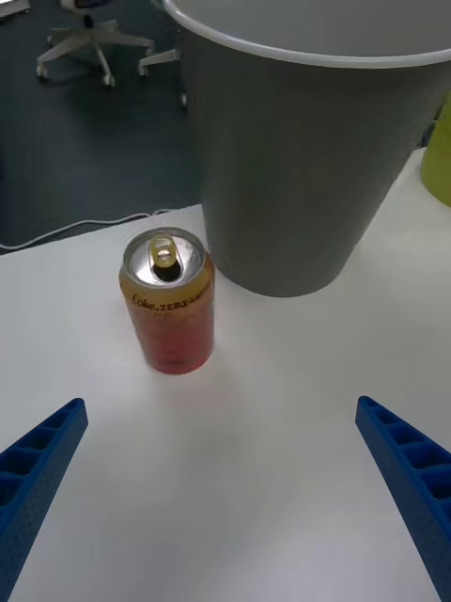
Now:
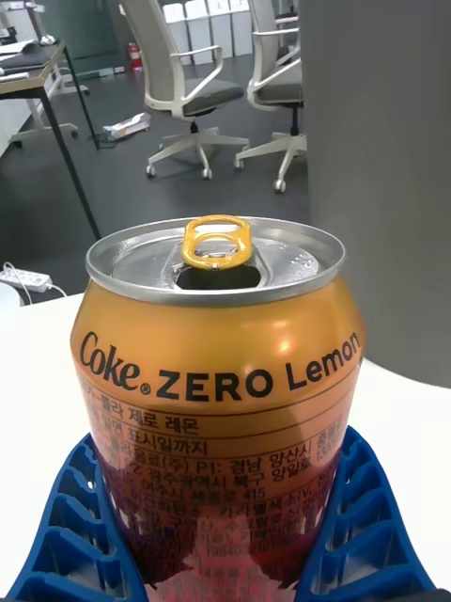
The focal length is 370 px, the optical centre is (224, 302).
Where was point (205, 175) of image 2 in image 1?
[107, 83]
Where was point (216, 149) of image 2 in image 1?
[116, 49]
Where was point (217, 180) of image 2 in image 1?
[121, 89]
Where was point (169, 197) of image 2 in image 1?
[69, 108]
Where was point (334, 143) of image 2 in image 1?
[209, 172]
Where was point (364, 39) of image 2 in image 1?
[218, 136]
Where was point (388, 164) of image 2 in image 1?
[235, 191]
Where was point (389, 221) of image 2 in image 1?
[238, 217]
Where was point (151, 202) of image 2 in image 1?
[49, 114]
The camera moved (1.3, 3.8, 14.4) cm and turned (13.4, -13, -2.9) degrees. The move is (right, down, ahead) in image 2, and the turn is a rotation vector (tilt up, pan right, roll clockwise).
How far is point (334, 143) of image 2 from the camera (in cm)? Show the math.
Same point in image 1: (209, 172)
Lens distortion: small
With the camera's turn undone = (209, 172) rotated by (-13.4, 13, 2.9) degrees = (297, 264)
Shift in y = 264 - 143 = 121 px
Pixels from centre = 264 - 302 = -38 px
Depth = (focal length * move down - pixels from centre * move ahead) / shift = (370 * 3.8 - (-38) * 14.4) / 121 = (1406 - (-547.2)) / 121 = 1953.2 / 121 = 16.1 cm
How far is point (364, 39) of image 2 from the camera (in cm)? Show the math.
Same point in image 1: (218, 136)
Lens distortion: small
With the camera's turn undone = (218, 136) rotated by (-13.4, 13, 2.9) degrees = (307, 231)
Shift in y = 231 - 39 = 192 px
Pixels from centre = 231 - 302 = -71 px
Depth = (focal length * move down - pixels from centre * move ahead) / shift = (370 * 3.8 - (-71) * 14.4) / 192 = (1406 - (-1022.4)) / 192 = 2428.4 / 192 = 12.6 cm
